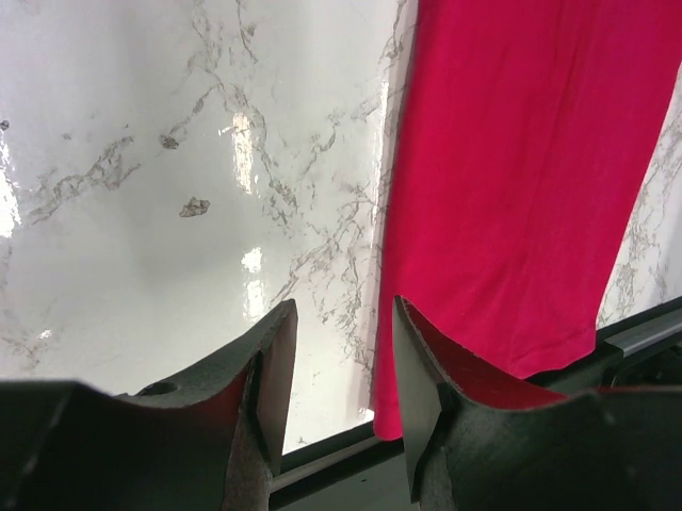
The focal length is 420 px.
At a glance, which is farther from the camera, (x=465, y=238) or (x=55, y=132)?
(x=465, y=238)

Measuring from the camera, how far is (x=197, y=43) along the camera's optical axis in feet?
0.448

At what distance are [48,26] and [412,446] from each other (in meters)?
0.152

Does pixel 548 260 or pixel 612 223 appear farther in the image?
pixel 612 223

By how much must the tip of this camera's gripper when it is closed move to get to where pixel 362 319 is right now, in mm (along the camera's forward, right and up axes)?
(66, 10, -14)

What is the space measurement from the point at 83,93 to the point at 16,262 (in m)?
0.058

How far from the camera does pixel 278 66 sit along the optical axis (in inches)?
5.98

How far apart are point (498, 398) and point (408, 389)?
0.046 metres

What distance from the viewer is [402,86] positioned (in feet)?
0.590

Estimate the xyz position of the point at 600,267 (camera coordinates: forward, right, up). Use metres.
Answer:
(0.307, 0.188, -0.008)

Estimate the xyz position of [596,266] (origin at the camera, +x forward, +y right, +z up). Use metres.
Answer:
(0.303, 0.182, -0.007)

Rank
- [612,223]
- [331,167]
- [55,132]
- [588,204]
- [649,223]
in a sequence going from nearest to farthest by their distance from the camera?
[55,132]
[331,167]
[588,204]
[612,223]
[649,223]

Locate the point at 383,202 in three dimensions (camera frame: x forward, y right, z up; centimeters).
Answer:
(19.6, 1.7, 2.5)

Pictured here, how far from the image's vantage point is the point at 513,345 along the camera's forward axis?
0.282 metres

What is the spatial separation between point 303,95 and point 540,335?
0.781 ft

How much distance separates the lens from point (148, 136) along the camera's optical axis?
0.139 metres

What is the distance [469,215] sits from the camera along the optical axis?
0.221 m

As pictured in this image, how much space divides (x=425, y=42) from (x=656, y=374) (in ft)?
1.412

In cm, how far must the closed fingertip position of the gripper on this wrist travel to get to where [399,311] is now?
2.5

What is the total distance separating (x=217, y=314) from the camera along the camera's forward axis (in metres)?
0.174

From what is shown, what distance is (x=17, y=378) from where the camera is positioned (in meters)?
0.145

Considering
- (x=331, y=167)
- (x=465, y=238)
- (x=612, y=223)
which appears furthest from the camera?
(x=612, y=223)

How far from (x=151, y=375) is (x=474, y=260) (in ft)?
0.566

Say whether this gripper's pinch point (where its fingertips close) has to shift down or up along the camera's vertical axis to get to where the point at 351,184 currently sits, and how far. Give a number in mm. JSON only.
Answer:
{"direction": "up", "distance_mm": 51}

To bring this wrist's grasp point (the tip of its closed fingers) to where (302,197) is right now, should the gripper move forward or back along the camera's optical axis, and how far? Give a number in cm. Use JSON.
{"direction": "forward", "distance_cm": 2.5}

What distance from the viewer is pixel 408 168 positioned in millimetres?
190

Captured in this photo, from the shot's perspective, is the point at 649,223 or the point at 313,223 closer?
the point at 313,223
